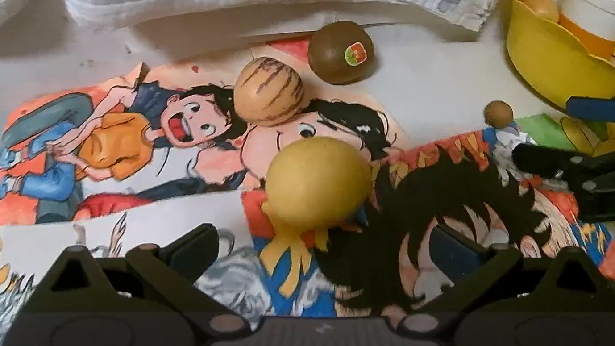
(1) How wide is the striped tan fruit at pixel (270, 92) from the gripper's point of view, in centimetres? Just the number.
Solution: 5.4
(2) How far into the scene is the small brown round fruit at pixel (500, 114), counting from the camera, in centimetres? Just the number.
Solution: 27.4
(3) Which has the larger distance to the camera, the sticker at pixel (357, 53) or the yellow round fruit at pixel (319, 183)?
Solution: sticker
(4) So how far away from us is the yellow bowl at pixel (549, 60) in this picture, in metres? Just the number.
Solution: 0.281
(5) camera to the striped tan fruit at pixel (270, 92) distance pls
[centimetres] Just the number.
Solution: 23.2
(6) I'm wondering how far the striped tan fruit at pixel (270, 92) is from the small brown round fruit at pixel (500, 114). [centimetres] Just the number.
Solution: 20.6
